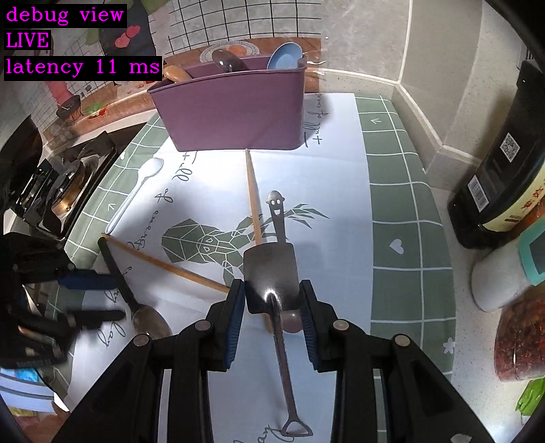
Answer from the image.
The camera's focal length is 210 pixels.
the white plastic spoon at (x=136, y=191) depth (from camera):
0.240 m
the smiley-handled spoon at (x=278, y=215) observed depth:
0.201 m
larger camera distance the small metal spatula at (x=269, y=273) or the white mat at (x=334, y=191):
the white mat
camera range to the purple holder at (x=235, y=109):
0.201 m
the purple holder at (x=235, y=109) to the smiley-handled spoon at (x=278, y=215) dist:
0.127 m
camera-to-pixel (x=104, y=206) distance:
0.227 m
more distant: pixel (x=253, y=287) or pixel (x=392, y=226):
pixel (x=392, y=226)
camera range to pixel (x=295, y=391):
0.123 m
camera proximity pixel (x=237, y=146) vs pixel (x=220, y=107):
pixel (x=220, y=107)
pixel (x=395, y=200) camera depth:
0.189 m
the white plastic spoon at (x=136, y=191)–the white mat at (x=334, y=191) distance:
0.252 m
